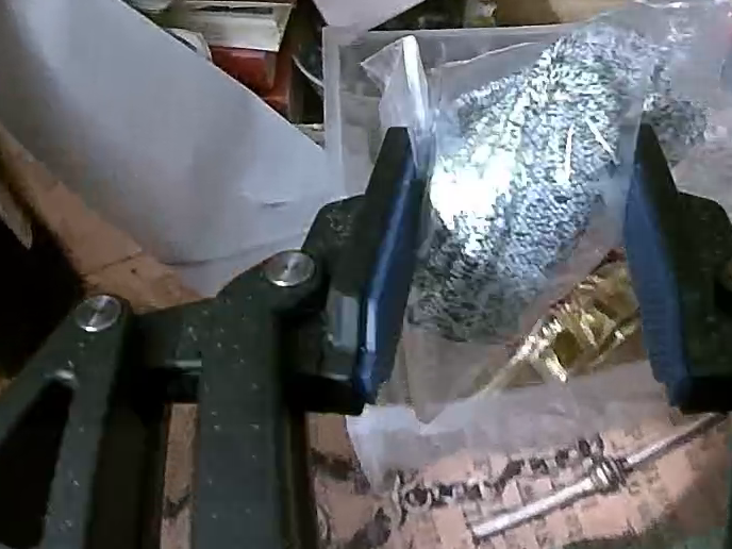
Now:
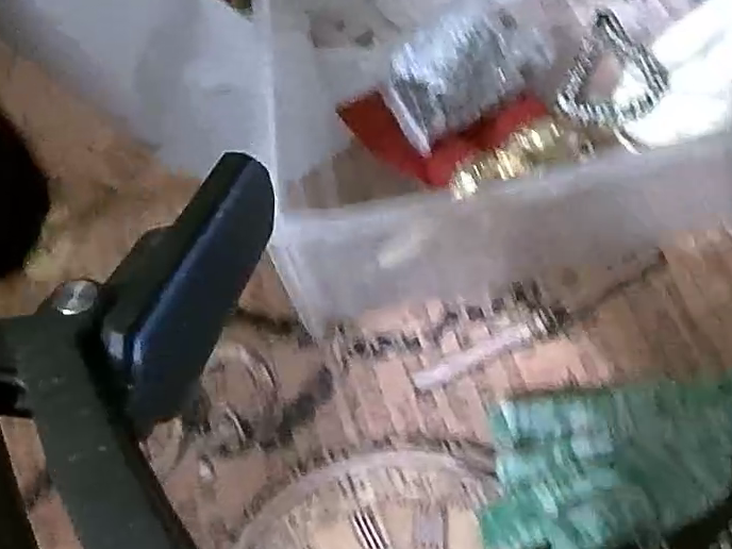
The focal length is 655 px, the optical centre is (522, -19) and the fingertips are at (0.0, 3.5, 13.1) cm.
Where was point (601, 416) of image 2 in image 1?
out of view
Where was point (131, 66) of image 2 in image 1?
[176, 180]
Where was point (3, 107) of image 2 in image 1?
[39, 213]
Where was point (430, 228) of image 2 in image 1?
[496, 378]
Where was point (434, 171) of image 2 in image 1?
[502, 316]
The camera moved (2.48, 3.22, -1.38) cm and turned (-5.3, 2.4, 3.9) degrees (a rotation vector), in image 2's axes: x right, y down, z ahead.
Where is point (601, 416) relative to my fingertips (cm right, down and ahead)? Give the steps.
In image 1: out of view, so can't triangulate
Depth by eye ≈ 15.9 cm
Right of the camera ≈ 2.3 cm
Down from the camera ≈ 12.7 cm
From the fingertips = (right, down, depth) - fingertips = (2.3, 12.7, 15.9) - (0.0, 3.5, 13.1) = (2.3, 9.2, 2.8) cm
If I closed now, would that point be between the fingertips? no
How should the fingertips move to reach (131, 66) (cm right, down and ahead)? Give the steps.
In image 1: (176, 180)
Lens distortion: too large to triangulate
Depth by eye ≈ 23.9 cm
Right of the camera ≈ -16.5 cm
Down from the camera ≈ 3.6 cm
From the fingertips = (right, down, depth) - fingertips = (-16.5, 3.6, 23.9) - (0.0, 3.5, 13.1) = (-16.5, 0.1, 10.8) cm
If I closed now, would that point be between the fingertips? no
